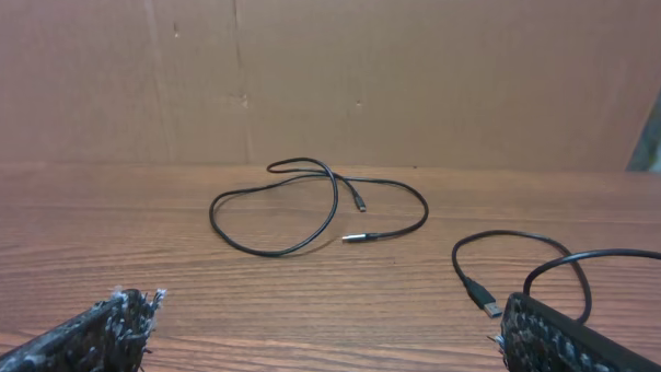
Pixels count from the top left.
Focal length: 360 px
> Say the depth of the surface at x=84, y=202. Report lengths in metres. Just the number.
0.518
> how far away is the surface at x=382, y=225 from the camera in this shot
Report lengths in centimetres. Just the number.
46.3
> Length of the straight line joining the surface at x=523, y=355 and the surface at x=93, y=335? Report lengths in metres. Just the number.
0.098
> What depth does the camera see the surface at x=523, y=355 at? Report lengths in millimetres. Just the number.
87
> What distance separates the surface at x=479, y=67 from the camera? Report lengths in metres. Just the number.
0.559
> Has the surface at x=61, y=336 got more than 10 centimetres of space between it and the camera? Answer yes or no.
No
